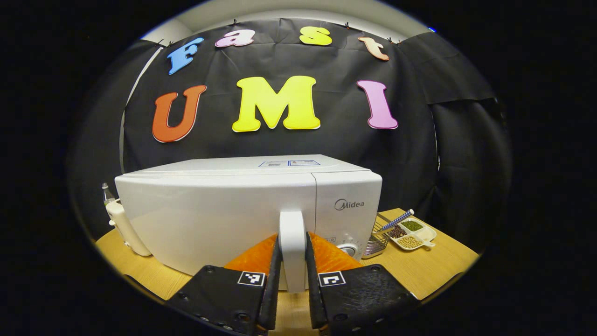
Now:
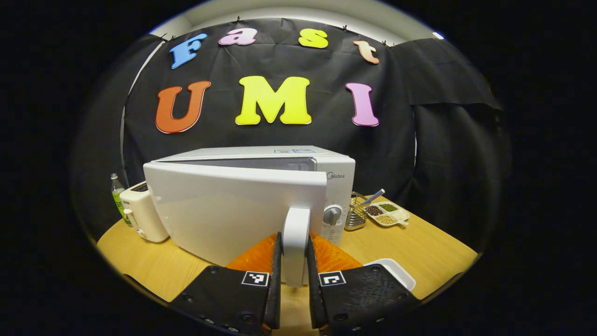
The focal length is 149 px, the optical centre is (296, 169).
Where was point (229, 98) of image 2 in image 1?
[226, 103]
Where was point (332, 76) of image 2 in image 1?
[341, 74]
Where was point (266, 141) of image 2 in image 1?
[268, 149]
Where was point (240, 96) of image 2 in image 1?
[238, 100]
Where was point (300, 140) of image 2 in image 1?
[308, 148]
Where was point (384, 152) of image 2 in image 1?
[404, 159]
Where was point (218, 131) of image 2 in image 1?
[214, 139]
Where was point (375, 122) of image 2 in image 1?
[393, 124]
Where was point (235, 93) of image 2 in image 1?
[233, 96]
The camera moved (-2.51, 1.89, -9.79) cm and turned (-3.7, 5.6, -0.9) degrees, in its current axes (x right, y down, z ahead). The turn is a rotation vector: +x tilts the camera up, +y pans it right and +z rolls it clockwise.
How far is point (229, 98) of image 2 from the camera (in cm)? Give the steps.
In image 1: (226, 103)
Lens distortion: too large to triangulate
Depth by eye ≈ 54.9 cm
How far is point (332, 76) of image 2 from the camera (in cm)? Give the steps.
In image 1: (341, 74)
Lens distortion: too large to triangulate
Depth by eye ≈ 62.3 cm
